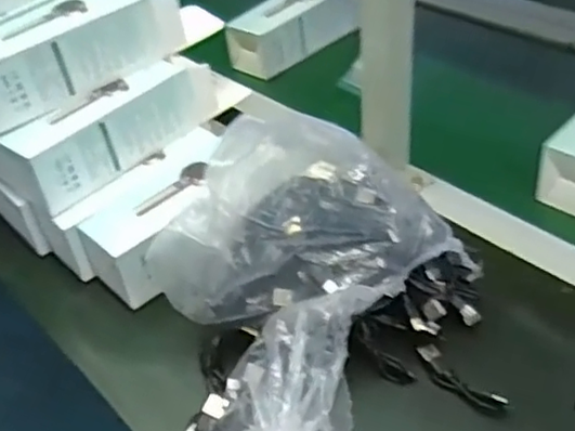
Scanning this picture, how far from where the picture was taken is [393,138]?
64.7 cm

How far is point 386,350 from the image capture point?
495mm

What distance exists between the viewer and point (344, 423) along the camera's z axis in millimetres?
420

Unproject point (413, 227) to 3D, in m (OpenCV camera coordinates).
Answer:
(0.088, 0.009, 0.501)

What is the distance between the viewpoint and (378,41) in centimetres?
58.2

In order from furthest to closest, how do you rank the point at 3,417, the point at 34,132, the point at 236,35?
the point at 3,417, the point at 236,35, the point at 34,132

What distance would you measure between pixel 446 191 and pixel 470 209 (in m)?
0.029

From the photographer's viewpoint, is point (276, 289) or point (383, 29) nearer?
point (276, 289)

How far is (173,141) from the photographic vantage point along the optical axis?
63.6 cm

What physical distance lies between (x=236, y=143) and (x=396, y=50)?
20.2 cm

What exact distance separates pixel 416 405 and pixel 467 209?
208mm

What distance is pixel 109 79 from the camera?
0.617 metres

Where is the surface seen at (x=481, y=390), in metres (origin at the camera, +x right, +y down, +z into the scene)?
(0.127, 0.114, 0.470)

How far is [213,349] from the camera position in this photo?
52.4cm

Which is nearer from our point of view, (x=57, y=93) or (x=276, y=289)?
(x=276, y=289)

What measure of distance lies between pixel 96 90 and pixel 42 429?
1.005m

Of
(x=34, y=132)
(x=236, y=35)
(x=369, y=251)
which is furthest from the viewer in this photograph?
(x=236, y=35)

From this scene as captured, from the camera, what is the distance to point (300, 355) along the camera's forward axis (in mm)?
427

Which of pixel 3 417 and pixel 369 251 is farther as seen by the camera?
pixel 3 417

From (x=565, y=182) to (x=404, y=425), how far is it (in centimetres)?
26.3

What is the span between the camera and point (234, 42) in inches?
34.15

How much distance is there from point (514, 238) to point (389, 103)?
0.157m

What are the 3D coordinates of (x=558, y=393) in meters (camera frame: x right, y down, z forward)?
(0.173, 0.114, 0.461)
